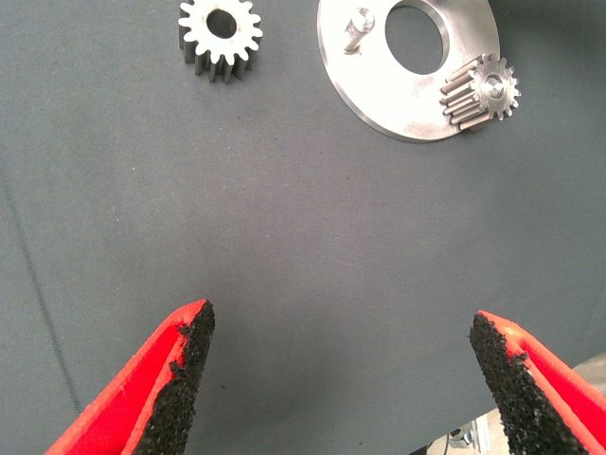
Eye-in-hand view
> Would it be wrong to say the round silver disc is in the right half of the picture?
no
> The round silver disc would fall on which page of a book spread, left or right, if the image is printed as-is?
right
